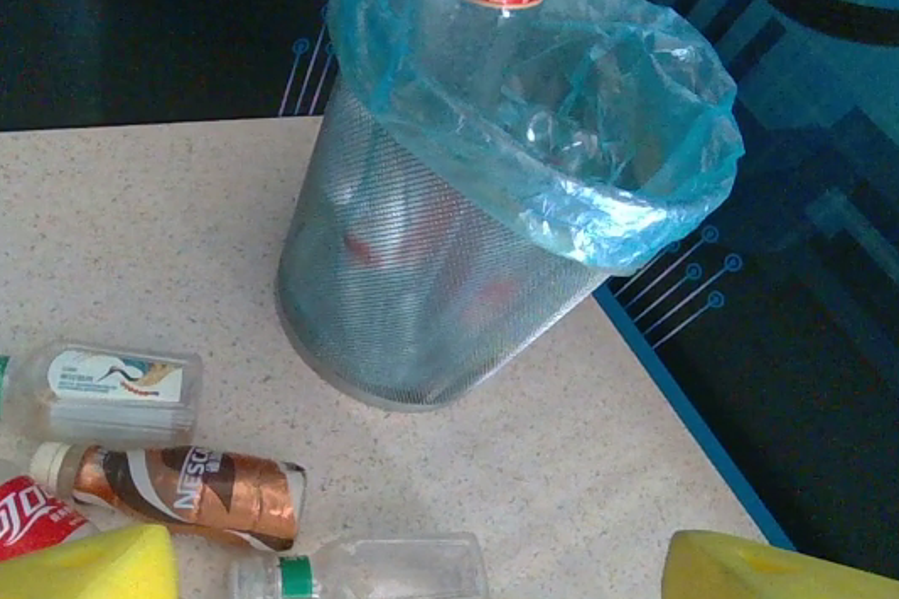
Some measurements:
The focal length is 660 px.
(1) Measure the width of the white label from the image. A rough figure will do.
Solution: 3 cm
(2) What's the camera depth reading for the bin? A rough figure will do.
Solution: 41 cm
